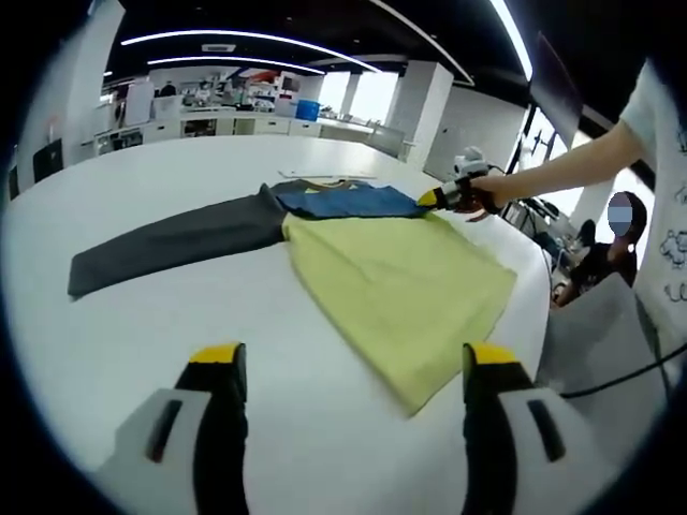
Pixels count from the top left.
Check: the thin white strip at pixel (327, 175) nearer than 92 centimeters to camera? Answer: Yes
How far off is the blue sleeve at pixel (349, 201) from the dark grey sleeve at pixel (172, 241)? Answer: 32 centimeters
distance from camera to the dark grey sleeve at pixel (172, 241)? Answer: 22 centimeters
